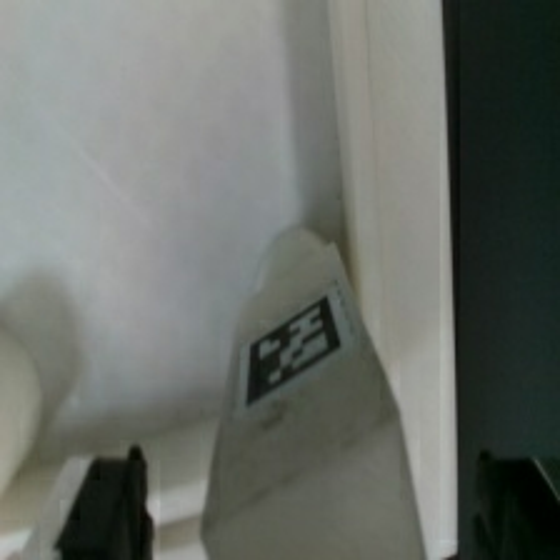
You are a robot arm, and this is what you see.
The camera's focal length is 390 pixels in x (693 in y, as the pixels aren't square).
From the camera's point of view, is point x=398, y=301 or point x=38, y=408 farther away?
point x=38, y=408
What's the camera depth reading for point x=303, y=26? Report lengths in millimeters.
132
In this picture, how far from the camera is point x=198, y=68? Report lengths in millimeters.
133
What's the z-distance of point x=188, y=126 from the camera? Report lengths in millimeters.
136
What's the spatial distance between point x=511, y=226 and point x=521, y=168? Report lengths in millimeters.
12
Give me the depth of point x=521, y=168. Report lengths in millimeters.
143
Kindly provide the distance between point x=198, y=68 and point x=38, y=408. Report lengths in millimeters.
95
